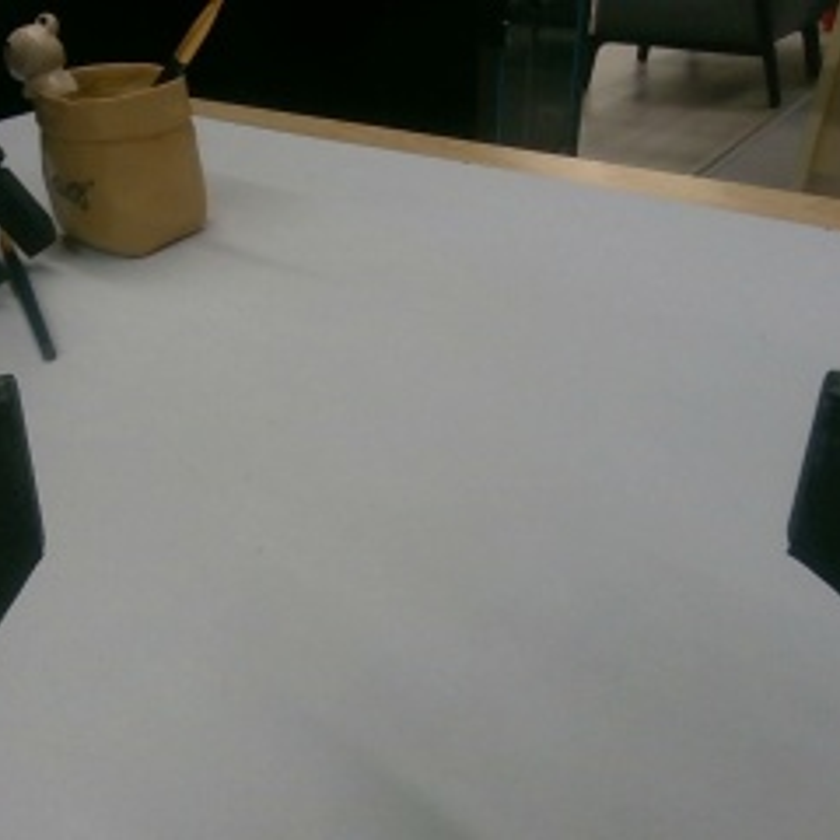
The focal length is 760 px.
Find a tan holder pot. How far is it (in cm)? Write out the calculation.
Pixel: (120, 155)
Endpoints: (43, 173), (195, 145)
Size in the image = sqrt((195 - 43)**2 + (173 - 145)**2) = 155 px
Physical size ~ 7.6 cm
Depth = focal length * physical size / size in the image = 760 * 7.6 / 155 = 37.3 cm
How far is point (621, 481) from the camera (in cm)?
22.7
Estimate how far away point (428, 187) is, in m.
0.442
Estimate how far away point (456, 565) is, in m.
0.205
